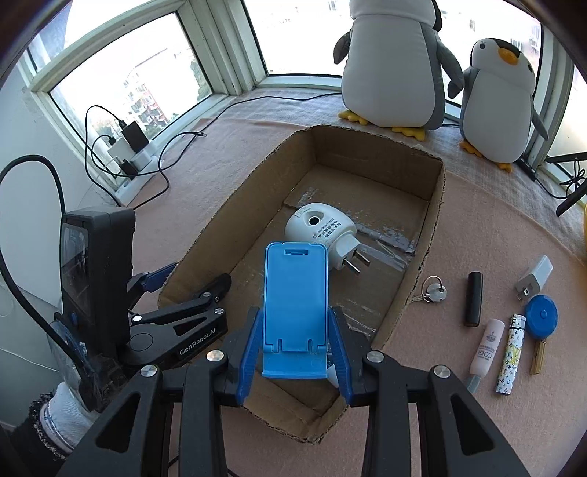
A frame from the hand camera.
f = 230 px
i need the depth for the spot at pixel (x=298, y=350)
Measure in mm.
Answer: Roughly 112 millimeters from the viewpoint.
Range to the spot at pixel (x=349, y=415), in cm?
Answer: The spot at pixel (x=349, y=415) sits about 15.1 centimeters away.
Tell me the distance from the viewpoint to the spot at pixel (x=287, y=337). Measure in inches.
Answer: 4.5 inches from the camera.
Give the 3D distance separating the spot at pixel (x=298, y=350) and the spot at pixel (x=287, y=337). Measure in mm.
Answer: I get 9 millimeters.
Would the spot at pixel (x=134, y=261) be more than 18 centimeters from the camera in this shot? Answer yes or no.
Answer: Yes.
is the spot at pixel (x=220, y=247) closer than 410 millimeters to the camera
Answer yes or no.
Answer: Yes.
